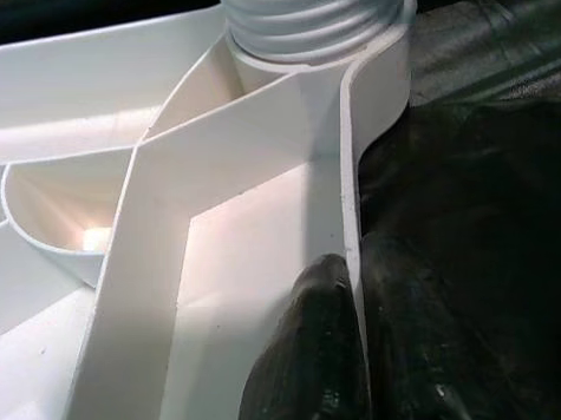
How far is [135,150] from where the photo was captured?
127 millimetres

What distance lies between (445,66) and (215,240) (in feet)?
0.329

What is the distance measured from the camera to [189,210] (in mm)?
143

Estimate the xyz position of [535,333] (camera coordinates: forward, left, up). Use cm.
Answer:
(9.7, -5.3, -2.6)

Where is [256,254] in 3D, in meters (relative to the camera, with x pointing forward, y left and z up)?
(0.129, 0.006, -0.012)

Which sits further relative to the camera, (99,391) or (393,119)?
(393,119)

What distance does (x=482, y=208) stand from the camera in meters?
0.118

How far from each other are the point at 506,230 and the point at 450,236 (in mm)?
13

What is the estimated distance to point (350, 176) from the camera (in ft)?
0.308

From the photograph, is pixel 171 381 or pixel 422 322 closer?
pixel 422 322

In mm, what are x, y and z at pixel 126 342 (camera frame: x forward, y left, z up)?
(107, 34, -29)

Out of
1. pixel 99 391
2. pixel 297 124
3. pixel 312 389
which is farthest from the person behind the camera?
pixel 297 124

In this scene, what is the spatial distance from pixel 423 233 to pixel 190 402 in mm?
69

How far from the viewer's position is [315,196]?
0.423ft

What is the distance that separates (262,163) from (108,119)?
8.2 centimetres

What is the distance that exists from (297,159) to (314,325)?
82 mm

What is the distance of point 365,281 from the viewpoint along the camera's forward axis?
0.068 m

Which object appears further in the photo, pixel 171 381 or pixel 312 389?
pixel 171 381

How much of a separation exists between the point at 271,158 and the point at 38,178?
6.5cm

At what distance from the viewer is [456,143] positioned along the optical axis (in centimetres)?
13.5

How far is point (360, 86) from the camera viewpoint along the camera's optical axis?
0.384 feet

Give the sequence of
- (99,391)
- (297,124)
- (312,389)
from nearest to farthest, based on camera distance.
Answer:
(312,389), (99,391), (297,124)

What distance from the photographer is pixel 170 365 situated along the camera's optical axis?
11.8 cm
